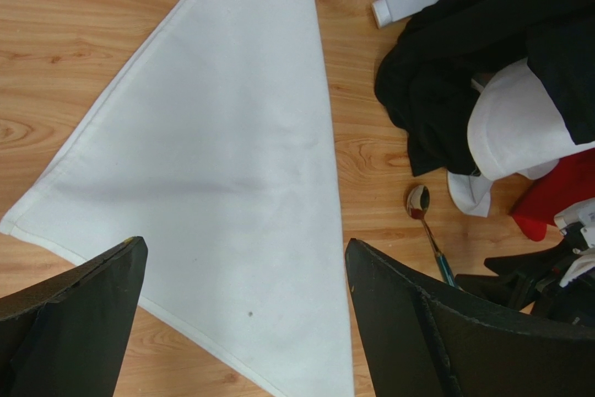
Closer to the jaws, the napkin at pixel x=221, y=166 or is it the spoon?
The napkin.
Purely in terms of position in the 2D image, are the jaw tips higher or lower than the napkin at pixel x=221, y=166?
Lower.
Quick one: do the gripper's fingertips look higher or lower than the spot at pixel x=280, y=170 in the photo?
Lower.
